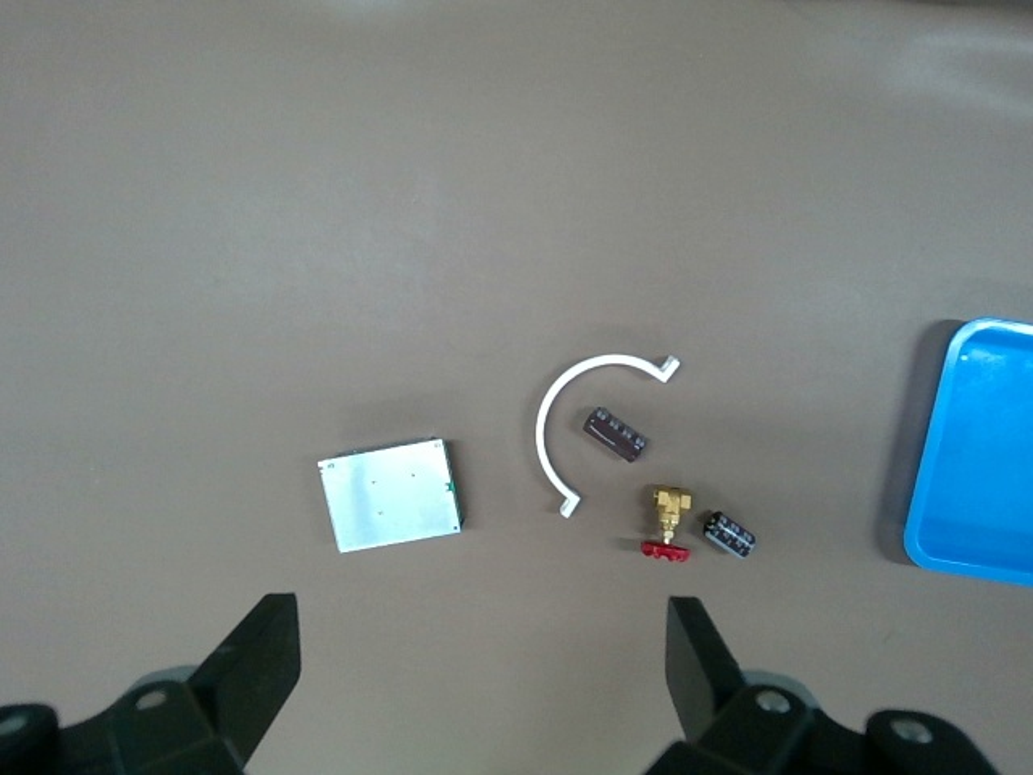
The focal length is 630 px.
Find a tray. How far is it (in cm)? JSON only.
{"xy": [970, 517], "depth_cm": 66.7}
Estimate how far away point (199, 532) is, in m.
0.683
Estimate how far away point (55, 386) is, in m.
0.667
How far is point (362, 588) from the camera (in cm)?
68.8
